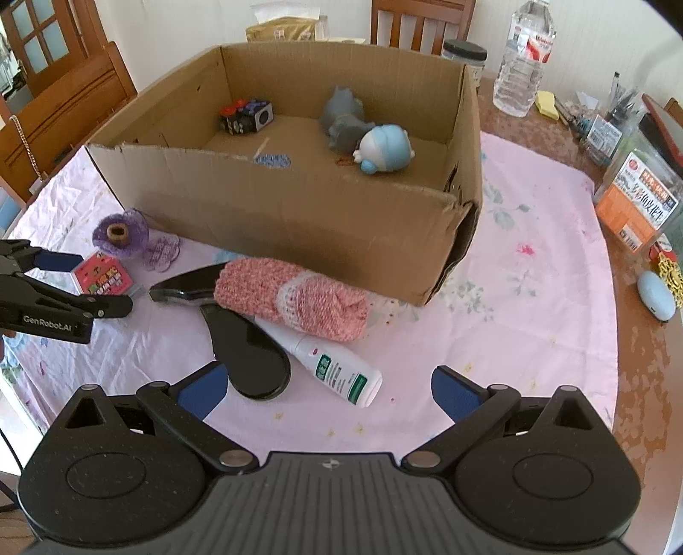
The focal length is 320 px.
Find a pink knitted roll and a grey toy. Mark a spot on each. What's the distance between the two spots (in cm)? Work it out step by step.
Pink knitted roll: pixel (278, 291), depth ≈ 16.6 cm
Grey toy: pixel (342, 116), depth ≈ 27.9 cm
Offset across the image ≈ 17.7 cm
Depth offset = 27.9 − 16.6 = 11.3 cm
Total distance = √(offset across the image² + depth offset²) = √(17.7² + 11.3²) = 21.0 cm
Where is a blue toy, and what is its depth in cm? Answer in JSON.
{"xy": [385, 149], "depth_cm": 25.6}
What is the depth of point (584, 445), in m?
0.049
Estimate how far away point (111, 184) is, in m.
0.217
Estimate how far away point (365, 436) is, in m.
0.179
